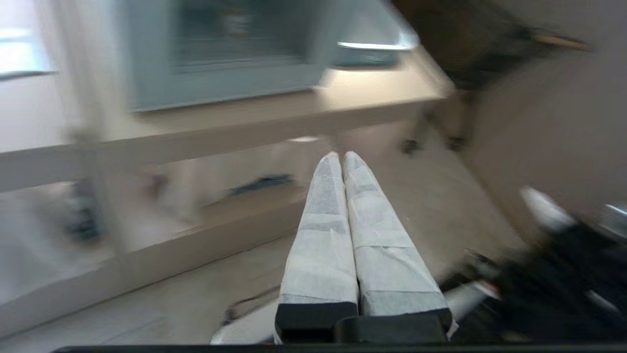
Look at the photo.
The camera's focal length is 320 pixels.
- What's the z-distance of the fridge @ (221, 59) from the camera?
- About 48.9 centimeters from the camera.
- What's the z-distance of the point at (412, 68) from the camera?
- About 90.8 centimeters from the camera.
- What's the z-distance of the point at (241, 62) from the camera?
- About 51.6 centimeters from the camera.
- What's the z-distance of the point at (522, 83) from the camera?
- About 189.8 centimeters from the camera.
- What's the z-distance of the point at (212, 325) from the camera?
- About 120.2 centimeters from the camera.
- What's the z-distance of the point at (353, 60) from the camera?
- About 79.2 centimeters from the camera.
